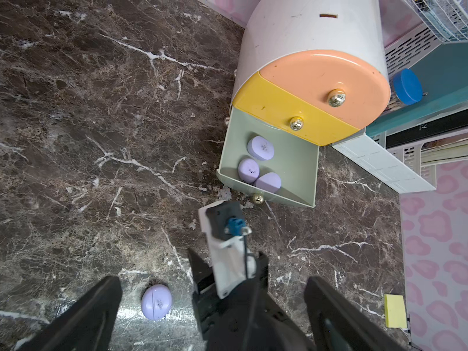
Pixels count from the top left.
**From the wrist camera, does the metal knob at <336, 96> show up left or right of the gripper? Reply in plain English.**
Right, judging by the image.

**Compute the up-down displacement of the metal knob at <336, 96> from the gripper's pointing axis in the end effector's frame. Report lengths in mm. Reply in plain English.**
I'd say 56 mm up.

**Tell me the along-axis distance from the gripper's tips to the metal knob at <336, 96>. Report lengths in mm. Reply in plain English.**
Around 227 mm forward.

